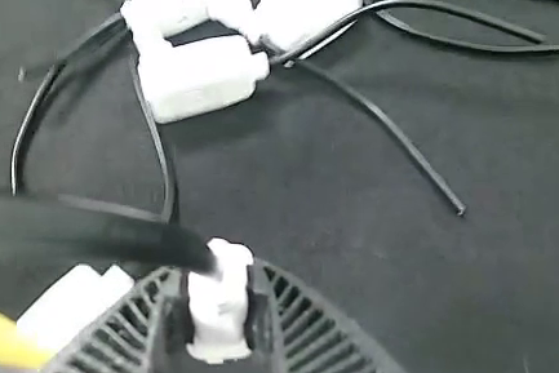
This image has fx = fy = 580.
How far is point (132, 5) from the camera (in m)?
0.283
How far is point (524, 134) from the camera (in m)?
0.264
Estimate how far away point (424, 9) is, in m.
0.300
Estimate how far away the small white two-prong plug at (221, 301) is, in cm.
12.6
